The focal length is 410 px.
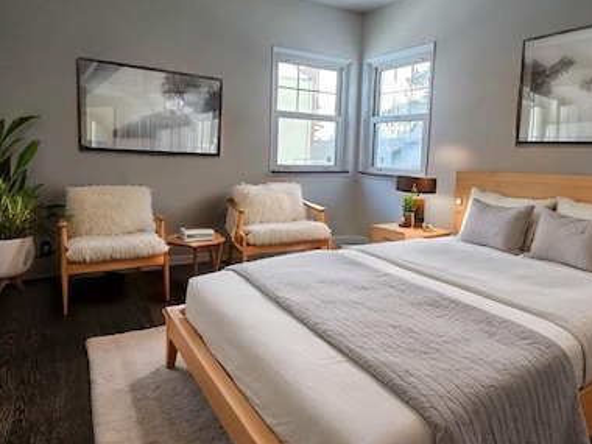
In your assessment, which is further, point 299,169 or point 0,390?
point 299,169

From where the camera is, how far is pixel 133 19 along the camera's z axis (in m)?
3.70

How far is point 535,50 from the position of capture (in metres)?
3.11

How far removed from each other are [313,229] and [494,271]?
1868 mm

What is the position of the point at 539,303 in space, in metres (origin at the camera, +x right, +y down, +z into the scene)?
(1.11, 0.36, 1.86)

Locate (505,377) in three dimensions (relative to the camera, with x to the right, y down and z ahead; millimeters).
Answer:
(649, 475, 1287)

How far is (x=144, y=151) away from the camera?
394 cm

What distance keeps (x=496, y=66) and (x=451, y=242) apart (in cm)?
162

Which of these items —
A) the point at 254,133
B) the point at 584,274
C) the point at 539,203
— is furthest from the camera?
the point at 254,133

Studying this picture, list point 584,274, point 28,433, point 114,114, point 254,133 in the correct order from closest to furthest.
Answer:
point 28,433 → point 584,274 → point 114,114 → point 254,133

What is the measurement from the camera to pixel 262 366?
4.83 ft

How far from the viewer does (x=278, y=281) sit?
2105 millimetres

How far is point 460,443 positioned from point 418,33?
4.00 m

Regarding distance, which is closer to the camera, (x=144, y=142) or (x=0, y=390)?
(x=0, y=390)

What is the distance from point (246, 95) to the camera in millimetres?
4339

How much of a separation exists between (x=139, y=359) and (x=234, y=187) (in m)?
2.04

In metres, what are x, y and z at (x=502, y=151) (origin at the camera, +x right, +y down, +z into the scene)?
(1.76, -0.61, 3.42)

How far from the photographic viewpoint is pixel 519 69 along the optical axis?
10.6 ft

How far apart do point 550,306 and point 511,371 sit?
679 mm

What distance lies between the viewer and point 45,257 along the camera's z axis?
12.2 feet

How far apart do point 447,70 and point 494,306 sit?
2.75 m

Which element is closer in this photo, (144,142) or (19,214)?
(19,214)

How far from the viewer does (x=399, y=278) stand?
7.10ft
